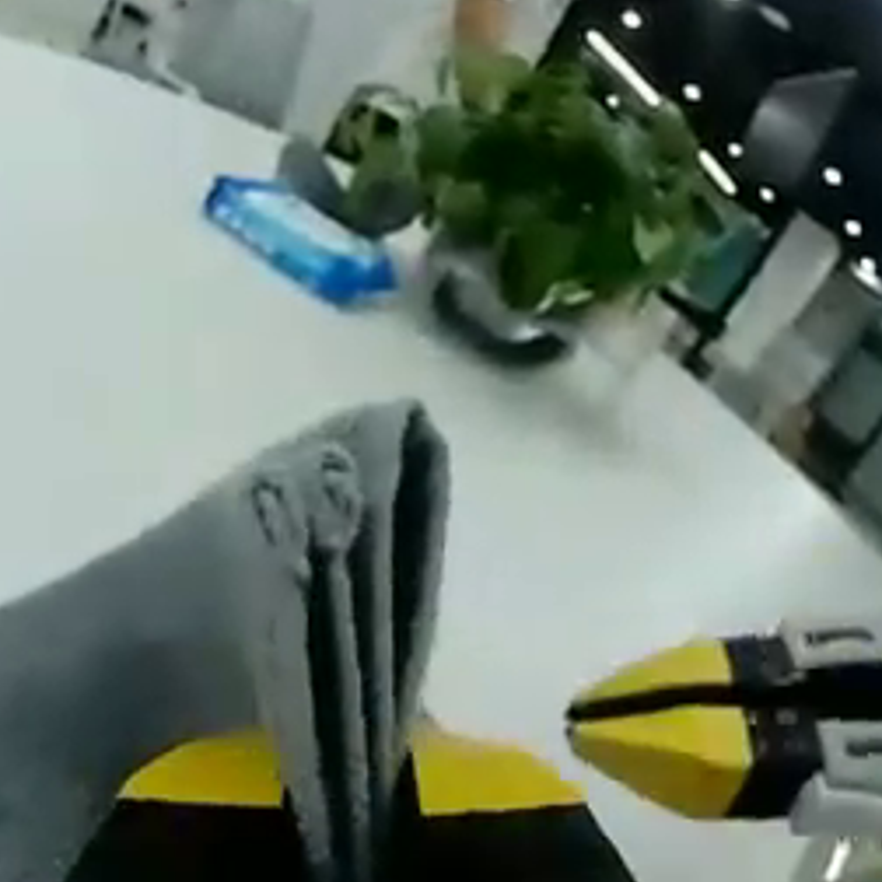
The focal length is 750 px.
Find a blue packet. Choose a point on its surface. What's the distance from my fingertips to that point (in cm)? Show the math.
Where the fingertips would meet: at (323, 709), depth ≈ 12.4 cm
Blue packet: at (313, 250), depth ≈ 60.7 cm
Ahead = object depth - fingertip depth = 60.7 - 12.4 = 48.3 cm
Right of the fingertips ≈ -1.8 cm
Down from the fingertips ≈ -19.3 cm
Straight-line distance = sqrt(ahead^2 + right^2 + down^2) = sqrt(48.3^2 + (-1.8)^2 + (-19.3)^2) = 52.0 cm
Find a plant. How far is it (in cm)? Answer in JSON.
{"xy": [582, 201], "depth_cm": 62.7}
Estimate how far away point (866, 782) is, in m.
0.138
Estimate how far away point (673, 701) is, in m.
0.182
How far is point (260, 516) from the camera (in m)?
0.091
